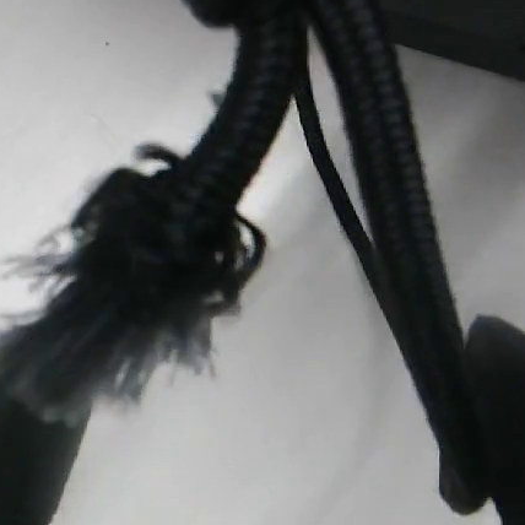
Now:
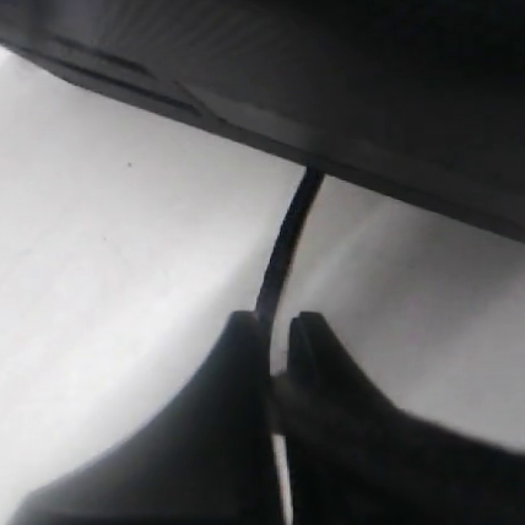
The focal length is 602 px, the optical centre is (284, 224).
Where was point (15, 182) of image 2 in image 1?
[4, 66]
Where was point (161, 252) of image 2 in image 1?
[144, 122]
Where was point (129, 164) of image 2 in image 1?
[107, 43]
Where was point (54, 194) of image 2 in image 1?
[41, 75]
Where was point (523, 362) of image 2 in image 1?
[475, 200]
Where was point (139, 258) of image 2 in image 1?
[124, 129]
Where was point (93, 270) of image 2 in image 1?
[84, 143]
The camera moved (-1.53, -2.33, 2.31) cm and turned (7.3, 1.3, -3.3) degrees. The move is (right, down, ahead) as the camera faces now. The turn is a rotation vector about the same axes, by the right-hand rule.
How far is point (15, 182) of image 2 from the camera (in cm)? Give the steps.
Match in image 1: (4, 66)
Lens distortion: small
Corrected for the turn = (4, 66) rotated by (-7.3, -1.3, 3.3) degrees = (2, 129)
Disparity in y = 129 - 182 = -53 px
Pixels from centre = 129 - 224 = -95 px
Depth = (focal length * move down - pixels from centre * move ahead) / disparity = (602 * (-2.33) - (-95) * 2.31) / (-53) = (-1402.66 - (-219.45)) / (-53) = -1183.21 / (-53) = 22.3 cm
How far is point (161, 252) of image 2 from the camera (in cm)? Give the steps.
Match in image 1: (144, 122)
Lens distortion: small
Corrected for the turn = (144, 122) rotated by (-7.3, -1.3, 3.3) degrees = (135, 191)
Disparity in y = 191 - 252 = -61 px
Pixels from centre = 191 - 224 = -33 px
Depth = (focal length * move down - pixels from centre * move ahead) / disparity = (602 * (-2.33) - (-33) * 2.31) / (-61) = (-1402.66 - (-76.23)) / (-61) = -1326.43 / (-61) = 21.7 cm
